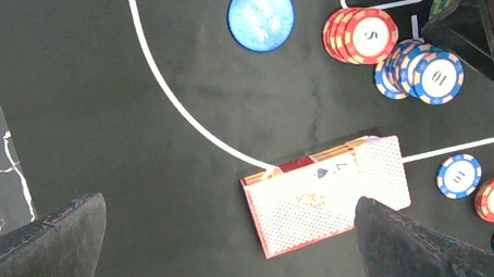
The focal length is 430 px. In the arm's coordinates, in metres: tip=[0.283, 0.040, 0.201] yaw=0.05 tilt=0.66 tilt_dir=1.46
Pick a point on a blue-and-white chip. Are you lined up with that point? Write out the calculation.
Blue-and-white chip: at (458, 175)
Spot straight below the gripper: (199, 125)
Error right in the picture: about 0.222 m
Error up in the picture: about -0.044 m
Picture right, in the arm's axes = (cos(yaw), sin(yaw)) = (cos(0.05), sin(0.05)) = (0.999, 0.050)
Picture up, in the arm's axes = (-sin(yaw), cos(yaw)) = (-0.050, 0.999)
Move = error right * picture right + error up * picture up = 0.222 * (0.999, 0.050) + (-0.044) * (-0.050, 0.999) = (0.224, -0.033) m
New position = tip + move = (0.283, 0.040) + (0.224, -0.033) = (0.507, 0.007) m
Distance to move = sqrt(0.224^2 + (-0.033)^2) = 0.226 m
Lined up (within 0.02 m)? 0.226 >= 0.02, so no
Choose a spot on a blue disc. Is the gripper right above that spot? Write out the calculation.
Blue disc: at (260, 10)
Spot straight below the gripper: (199, 125)
Error right in the picture: about 0.044 m
Error up in the picture: about 0.085 m
Picture right, in the arm's axes = (cos(yaw), sin(yaw)) = (cos(0.05), sin(0.05)) = (0.999, 0.050)
Picture up, in the arm's axes = (-sin(yaw), cos(yaw)) = (-0.050, 0.999)
Move = error right * picture right + error up * picture up = 0.044 * (0.999, 0.050) + 0.085 * (-0.050, 0.999) = (0.040, 0.087) m
New position = tip + move = (0.283, 0.040) + (0.040, 0.087) = (0.323, 0.127) m
Distance to move = sqrt(0.040^2 + 0.087^2) = 0.096 m
Lined up (within 0.02 m)? 0.096 >= 0.02, so no
